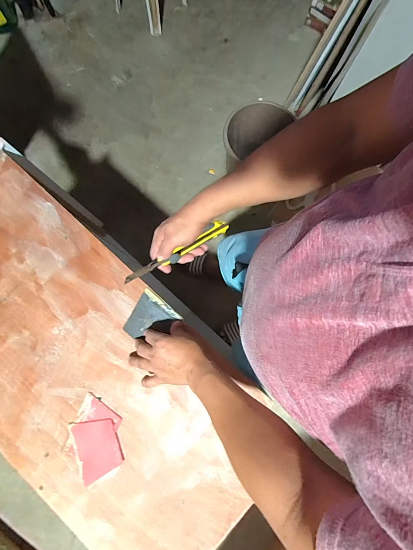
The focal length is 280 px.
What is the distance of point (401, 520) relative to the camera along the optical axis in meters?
0.164

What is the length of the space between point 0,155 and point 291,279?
693 millimetres

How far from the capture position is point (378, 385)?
18.8 cm

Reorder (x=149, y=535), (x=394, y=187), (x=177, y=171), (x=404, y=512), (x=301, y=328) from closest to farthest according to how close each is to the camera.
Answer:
(x=404, y=512) → (x=394, y=187) → (x=301, y=328) → (x=149, y=535) → (x=177, y=171)

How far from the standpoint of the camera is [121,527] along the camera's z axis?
510 millimetres

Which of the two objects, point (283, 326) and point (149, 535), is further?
point (149, 535)

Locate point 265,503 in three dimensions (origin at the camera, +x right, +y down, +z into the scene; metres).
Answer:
(0.060, 0.232, 0.280)

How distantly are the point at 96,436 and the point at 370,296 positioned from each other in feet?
1.801

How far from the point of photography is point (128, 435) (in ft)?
1.741

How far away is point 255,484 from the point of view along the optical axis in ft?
0.960

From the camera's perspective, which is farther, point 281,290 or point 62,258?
point 62,258

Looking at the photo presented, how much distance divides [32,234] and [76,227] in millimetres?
98

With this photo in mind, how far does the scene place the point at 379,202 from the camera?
0.221 meters

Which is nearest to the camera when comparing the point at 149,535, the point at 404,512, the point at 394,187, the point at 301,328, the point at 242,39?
the point at 404,512

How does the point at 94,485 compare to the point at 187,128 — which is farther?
the point at 187,128

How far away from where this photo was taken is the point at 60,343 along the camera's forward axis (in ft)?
1.822

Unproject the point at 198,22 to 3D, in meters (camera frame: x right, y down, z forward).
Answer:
(-0.049, -1.456, 1.591)

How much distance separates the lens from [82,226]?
584mm

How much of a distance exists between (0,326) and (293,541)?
1.984 ft

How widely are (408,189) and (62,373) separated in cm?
61.3

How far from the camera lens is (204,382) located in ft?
1.341

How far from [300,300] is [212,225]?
0.939ft

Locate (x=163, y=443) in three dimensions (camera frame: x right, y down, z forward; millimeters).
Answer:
(-83, 323, 528)
